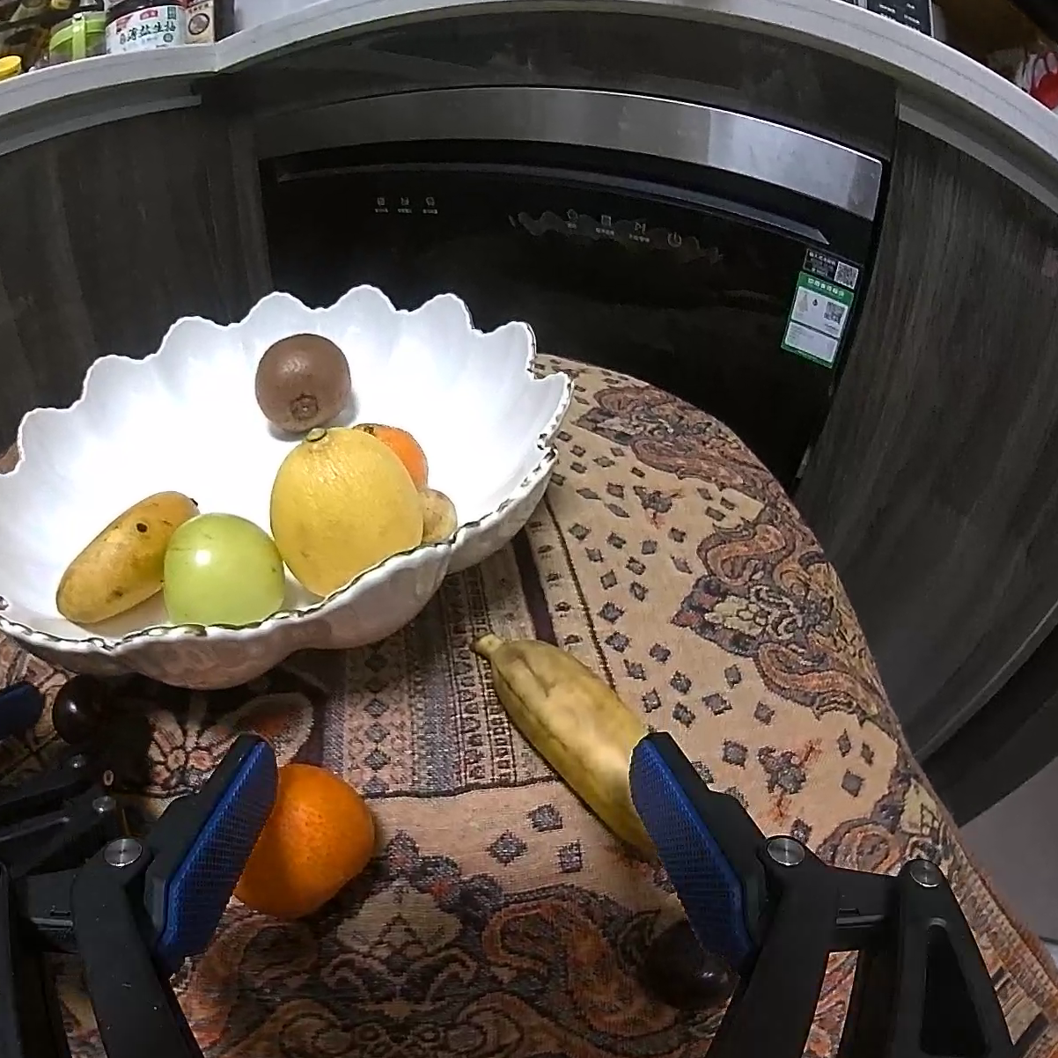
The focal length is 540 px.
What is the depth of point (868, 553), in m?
0.384
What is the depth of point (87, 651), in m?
0.133
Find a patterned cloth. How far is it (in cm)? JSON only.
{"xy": [466, 985], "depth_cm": 12.2}
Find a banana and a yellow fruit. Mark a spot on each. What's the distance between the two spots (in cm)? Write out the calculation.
Banana: pixel (574, 718), depth ≈ 15.6 cm
Yellow fruit: pixel (344, 504), depth ≈ 17.1 cm
Offset in the image plane ≈ 9.7 cm
Depth offset = 17.1 - 15.6 = 1.5 cm
Distance = √(offset in the image plane² + depth offset²) = √(9.7² + 1.5²) = 9.8 cm
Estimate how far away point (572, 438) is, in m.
0.303
